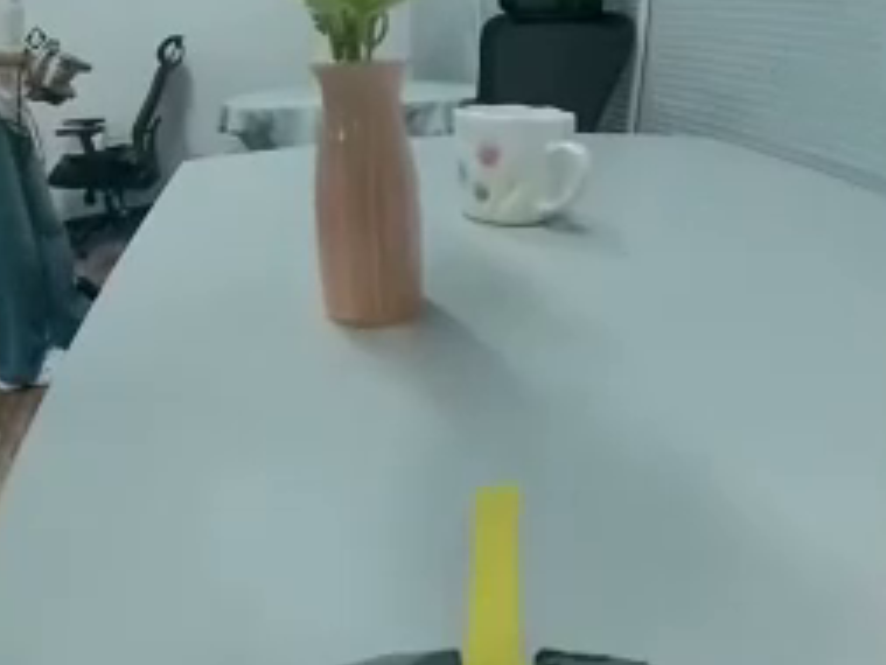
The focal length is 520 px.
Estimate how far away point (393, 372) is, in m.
0.239
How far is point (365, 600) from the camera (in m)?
0.142
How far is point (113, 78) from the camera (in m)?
2.415
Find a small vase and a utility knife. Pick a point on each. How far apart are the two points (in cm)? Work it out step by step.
Small vase: pixel (365, 190), depth ≈ 24.1 cm
Utility knife: pixel (495, 593), depth ≈ 13.3 cm
Offset in the image plane ≈ 16.2 cm
Depth offset = 24.1 − 13.3 = 10.8 cm
Distance = √(offset in the image plane² + depth offset²) = √(16.2² + 10.8²) = 19.5 cm
